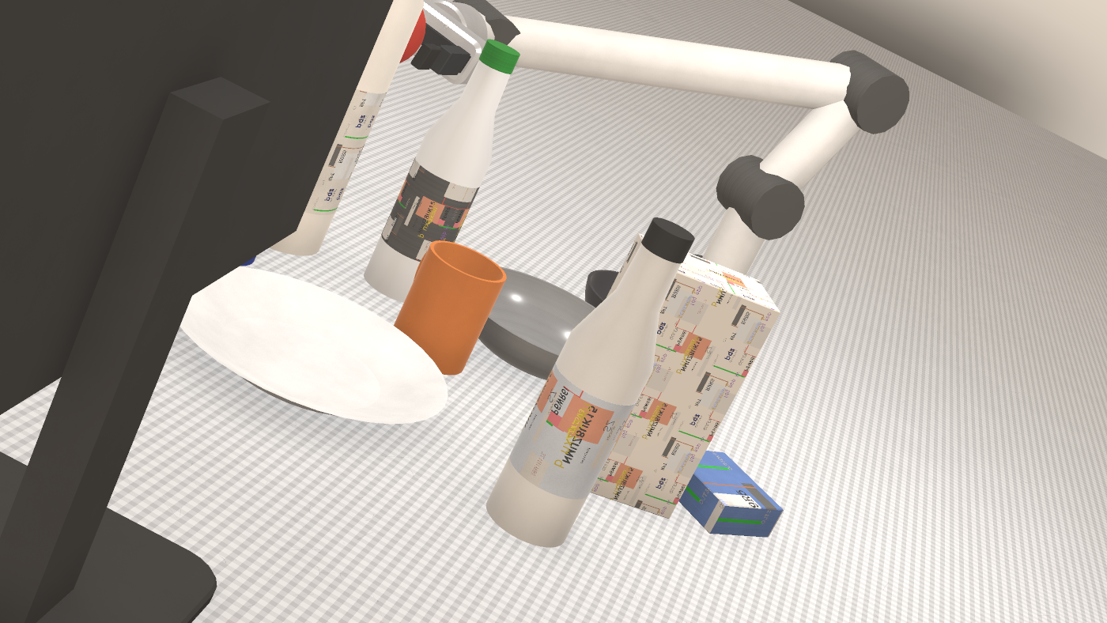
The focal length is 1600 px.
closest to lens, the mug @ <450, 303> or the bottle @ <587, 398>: the bottle
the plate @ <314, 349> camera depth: 119.0 centimeters
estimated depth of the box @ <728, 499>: 121.7 centimeters
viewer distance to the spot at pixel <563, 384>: 104.2 centimeters
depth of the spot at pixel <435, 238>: 134.7 centimeters
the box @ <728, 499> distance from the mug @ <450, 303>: 26.2 centimeters
